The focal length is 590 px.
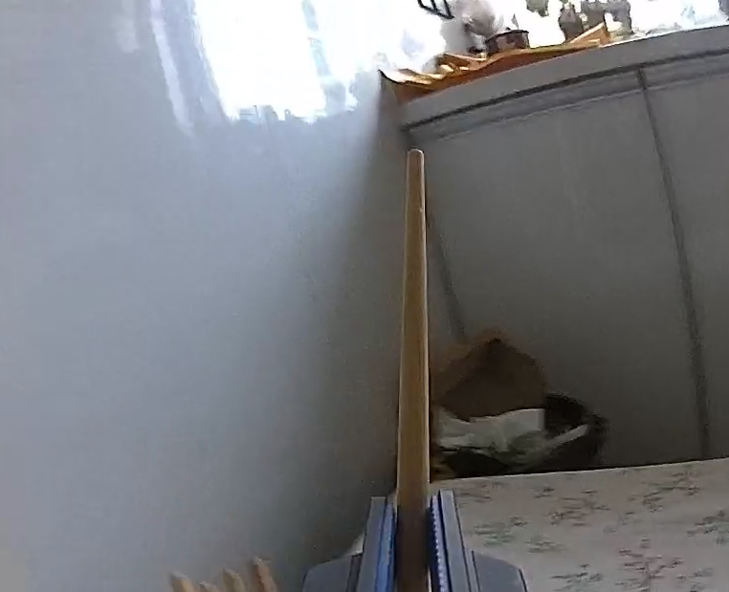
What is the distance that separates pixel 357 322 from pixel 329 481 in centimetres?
21.5

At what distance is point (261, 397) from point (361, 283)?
254 mm

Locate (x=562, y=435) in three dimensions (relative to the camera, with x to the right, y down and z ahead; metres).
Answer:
(0.243, 0.169, 0.684)

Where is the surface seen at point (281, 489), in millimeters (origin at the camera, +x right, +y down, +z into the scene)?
(-91, 203, 601)

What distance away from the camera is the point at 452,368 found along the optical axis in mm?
832

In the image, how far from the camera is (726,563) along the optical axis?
0.336 m

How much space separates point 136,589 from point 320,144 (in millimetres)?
580

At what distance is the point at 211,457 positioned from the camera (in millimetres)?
532

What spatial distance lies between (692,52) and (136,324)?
799 millimetres

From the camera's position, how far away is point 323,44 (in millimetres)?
820

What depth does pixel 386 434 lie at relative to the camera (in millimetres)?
788

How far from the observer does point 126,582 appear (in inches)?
16.46

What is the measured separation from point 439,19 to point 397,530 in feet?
4.432

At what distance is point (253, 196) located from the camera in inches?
25.50

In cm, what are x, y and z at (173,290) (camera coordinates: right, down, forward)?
(-17.8, -0.8, 53.1)

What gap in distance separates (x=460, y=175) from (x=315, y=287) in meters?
0.372

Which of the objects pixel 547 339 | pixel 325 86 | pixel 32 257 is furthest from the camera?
pixel 547 339

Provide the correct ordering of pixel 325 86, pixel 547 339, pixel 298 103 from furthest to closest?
pixel 547 339 > pixel 325 86 > pixel 298 103

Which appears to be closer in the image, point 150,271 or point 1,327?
point 1,327

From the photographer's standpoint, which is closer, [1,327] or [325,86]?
[1,327]

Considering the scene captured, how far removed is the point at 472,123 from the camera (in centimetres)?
92.1

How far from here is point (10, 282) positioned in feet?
1.280

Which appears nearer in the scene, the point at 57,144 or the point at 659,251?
the point at 57,144
